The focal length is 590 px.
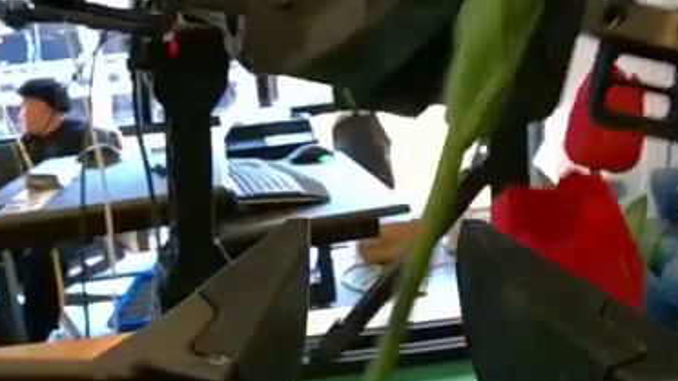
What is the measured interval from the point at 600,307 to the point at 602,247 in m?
0.07

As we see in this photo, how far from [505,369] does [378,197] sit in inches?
44.17

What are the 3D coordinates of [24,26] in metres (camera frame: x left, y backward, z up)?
(0.610, -1.110, 0.318)

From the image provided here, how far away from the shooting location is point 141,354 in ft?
0.20

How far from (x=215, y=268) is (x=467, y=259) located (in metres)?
0.56

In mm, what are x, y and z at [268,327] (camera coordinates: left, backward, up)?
(8, -72, -16)

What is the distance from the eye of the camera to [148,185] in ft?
3.61

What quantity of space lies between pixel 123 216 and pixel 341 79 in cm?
97.3

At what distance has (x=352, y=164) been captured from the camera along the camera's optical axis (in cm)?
153.3

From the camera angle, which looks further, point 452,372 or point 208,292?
point 452,372

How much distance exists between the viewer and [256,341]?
66 millimetres

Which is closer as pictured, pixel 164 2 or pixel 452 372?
pixel 164 2

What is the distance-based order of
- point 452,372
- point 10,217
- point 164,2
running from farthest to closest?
point 10,217 → point 452,372 → point 164,2

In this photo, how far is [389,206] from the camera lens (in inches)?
45.34

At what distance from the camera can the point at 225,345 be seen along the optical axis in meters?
0.06

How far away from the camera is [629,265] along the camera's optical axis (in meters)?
0.13

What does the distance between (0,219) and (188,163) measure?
596mm

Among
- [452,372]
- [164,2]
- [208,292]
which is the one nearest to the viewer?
[208,292]

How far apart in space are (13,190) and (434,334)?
0.88 metres

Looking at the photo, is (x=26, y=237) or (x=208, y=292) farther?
(x=26, y=237)

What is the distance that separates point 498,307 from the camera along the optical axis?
8.6cm

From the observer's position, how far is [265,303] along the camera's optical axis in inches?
2.85

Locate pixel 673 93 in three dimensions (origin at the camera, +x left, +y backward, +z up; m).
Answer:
(-0.093, -0.163, 0.027)
